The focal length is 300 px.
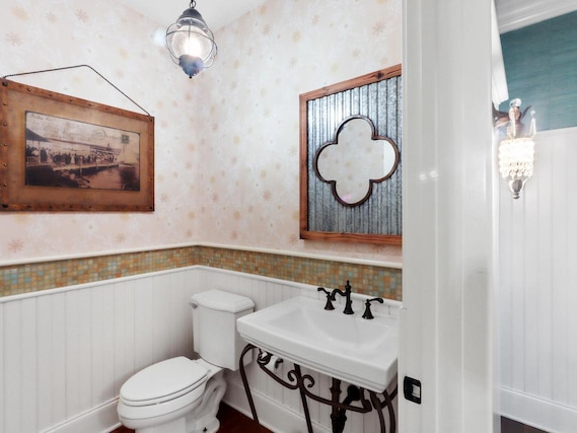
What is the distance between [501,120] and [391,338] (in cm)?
95

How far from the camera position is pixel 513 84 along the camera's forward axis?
1770mm

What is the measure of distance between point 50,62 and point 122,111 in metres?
0.40

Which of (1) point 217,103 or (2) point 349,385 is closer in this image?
(2) point 349,385

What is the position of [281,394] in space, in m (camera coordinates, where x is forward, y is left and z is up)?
(1.79, 0.04, -1.06)

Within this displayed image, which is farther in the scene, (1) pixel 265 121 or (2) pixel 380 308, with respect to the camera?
(1) pixel 265 121

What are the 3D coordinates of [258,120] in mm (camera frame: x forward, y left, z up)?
(1927, 197, 617)

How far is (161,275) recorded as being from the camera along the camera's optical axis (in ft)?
6.76

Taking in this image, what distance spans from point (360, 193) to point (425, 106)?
986mm

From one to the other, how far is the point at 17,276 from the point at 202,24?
1.57 meters

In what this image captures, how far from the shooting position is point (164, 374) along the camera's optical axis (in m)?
1.67

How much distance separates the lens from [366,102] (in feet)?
4.89

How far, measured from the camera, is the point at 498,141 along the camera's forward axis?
139 centimetres

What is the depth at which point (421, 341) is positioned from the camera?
56 centimetres

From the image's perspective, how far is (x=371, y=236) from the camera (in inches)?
58.0

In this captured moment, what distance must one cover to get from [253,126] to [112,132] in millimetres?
870

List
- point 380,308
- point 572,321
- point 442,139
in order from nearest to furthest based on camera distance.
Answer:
point 442,139, point 380,308, point 572,321

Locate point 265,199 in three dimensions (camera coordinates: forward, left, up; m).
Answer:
(1.90, 0.15, 0.11)

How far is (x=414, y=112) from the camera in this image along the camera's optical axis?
56 centimetres

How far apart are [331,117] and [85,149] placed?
4.69 feet

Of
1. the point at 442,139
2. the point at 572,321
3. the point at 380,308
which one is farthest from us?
the point at 572,321

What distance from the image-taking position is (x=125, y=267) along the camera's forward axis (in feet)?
6.19

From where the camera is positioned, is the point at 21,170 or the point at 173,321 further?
the point at 173,321
